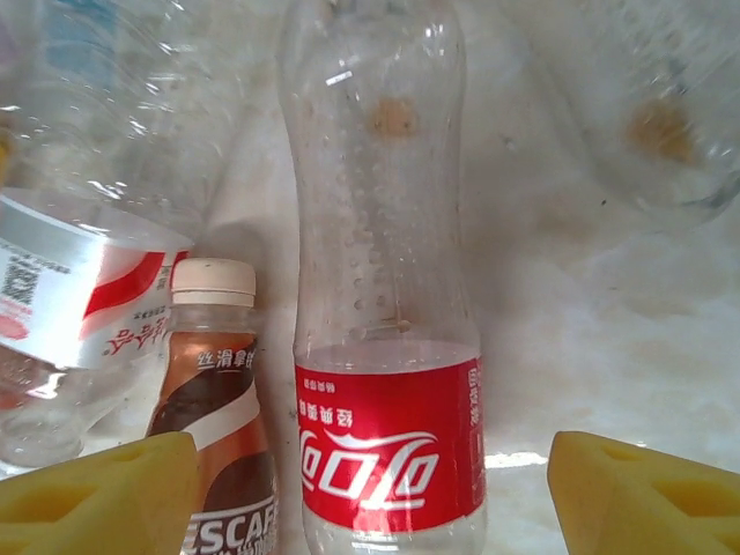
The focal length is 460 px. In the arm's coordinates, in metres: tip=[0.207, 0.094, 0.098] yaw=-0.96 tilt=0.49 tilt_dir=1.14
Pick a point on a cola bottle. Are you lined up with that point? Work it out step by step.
Cola bottle: pixel (393, 451)
Where the gripper would land: (403, 406)
Offset right in the picture ≈ -0.002 m
Offset up in the picture ≈ -0.012 m
Picture right, in the arm's axes = (cos(yaw), sin(yaw)) = (cos(-0.96), sin(-0.96)) = (0.574, -0.819)
Picture up, in the arm's axes = (-sin(yaw), cos(yaw)) = (0.819, 0.574)
Move = offset right × picture right + offset up × picture up = -0.002 × (0.574, -0.819) + (-0.012) × (0.819, 0.574) = (-0.011, -0.005) m
New position = tip + move = (0.207, 0.094) + (-0.011, -0.005) = (0.196, 0.089) m
Distance to move = √((-0.011)² + (-0.005)²) = 0.012 m
Lined up (within 0.02 m)? 0.012 < 0.02, so yes
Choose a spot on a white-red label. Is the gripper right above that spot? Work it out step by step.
White-red label: pixel (71, 312)
Where the gripper would land: (403, 406)
Offset right in the picture ≈ -0.114 m
Offset up in the picture ≈ 0.024 m
Picture right, in the arm's axes = (cos(yaw), sin(yaw)) = (cos(-0.96), sin(-0.96)) = (0.574, -0.819)
Picture up, in the arm's axes = (-sin(yaw), cos(yaw)) = (0.819, 0.574)
Move = offset right × picture right + offset up × picture up = -0.114 × (0.574, -0.819) + 0.024 × (0.819, 0.574) = (-0.046, 0.107) m
New position = tip + move = (0.207, 0.094) + (-0.046, 0.107) = (0.161, 0.201) m
Distance to move = √((-0.046)² + 0.107²) = 0.116 m
Lined up (within 0.02 m)? 0.116 ≥ 0.02, so no
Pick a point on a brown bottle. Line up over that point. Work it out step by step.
Brown bottle: pixel (224, 463)
Where the gripper would land: (403, 406)
Offset right in the picture ≈ -0.068 m
Offset up in the picture ≈ -0.031 m
Picture right, in the arm's axes = (cos(yaw), sin(yaw)) = (cos(-0.96), sin(-0.96)) = (0.574, -0.819)
Picture up, in the arm's axes = (-sin(yaw), cos(yaw)) = (0.819, 0.574)
Move = offset right × picture right + offset up × picture up = -0.068 × (0.574, -0.819) + (-0.031) × (0.819, 0.574) = (-0.064, 0.038) m
New position = tip + move = (0.207, 0.094) + (-0.064, 0.038) = (0.143, 0.132) m
Distance to move = √((-0.064)² + 0.038²) = 0.074 m
Lined up before moving (within 0.02 m)? 0.074 ≥ 0.02, so no
